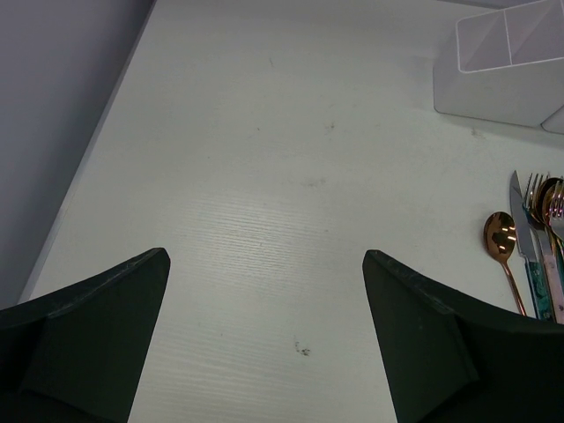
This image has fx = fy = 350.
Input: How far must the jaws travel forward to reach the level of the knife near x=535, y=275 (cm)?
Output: 10.5 cm.
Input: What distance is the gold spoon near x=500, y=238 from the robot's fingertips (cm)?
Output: 32.9 cm.
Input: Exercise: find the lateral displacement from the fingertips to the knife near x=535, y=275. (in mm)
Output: Right: 284 mm.
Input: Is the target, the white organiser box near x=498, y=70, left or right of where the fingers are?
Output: Right.
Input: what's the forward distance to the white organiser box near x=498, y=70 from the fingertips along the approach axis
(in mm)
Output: 288 mm.
